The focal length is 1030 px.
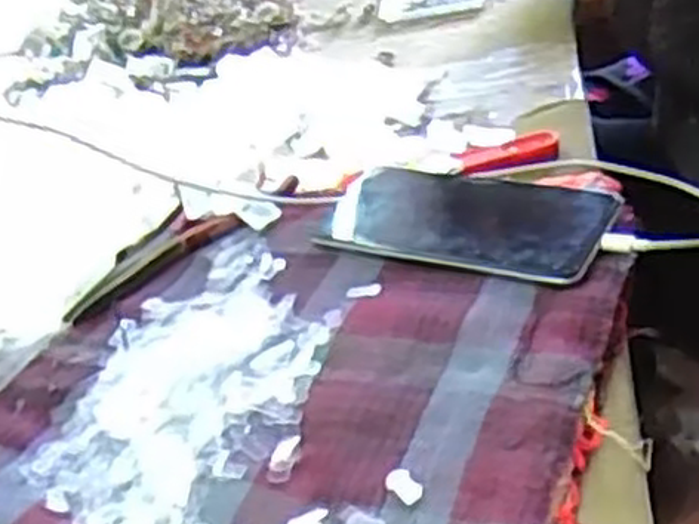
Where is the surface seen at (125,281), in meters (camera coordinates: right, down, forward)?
(-0.125, 0.011, 0.604)

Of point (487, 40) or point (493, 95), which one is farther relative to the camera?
point (487, 40)

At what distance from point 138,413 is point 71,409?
0.126 feet

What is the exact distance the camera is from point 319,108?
73.5cm

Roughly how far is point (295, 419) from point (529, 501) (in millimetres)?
123

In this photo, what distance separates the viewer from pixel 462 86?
2.447ft

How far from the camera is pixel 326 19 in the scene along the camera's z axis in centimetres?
91.9

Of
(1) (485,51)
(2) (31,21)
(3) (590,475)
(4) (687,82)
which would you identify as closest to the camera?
(3) (590,475)

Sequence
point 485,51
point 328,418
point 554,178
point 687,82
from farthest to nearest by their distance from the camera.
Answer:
point 485,51
point 687,82
point 554,178
point 328,418

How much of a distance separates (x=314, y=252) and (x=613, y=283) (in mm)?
172

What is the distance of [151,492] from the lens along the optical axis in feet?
1.497

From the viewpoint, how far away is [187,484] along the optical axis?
45.3cm

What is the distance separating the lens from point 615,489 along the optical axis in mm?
415

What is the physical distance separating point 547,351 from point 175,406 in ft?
0.570

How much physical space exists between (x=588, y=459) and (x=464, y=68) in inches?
16.30

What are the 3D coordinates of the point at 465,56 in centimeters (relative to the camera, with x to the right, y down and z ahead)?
(9.0, -16.0, 79.2)

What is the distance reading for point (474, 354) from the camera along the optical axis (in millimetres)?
478

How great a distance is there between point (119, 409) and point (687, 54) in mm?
442

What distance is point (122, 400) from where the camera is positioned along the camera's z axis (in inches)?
19.84

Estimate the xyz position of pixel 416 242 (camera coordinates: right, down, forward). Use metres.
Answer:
(0.037, -0.011, 0.553)

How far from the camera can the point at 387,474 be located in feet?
1.409

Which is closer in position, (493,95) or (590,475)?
(590,475)
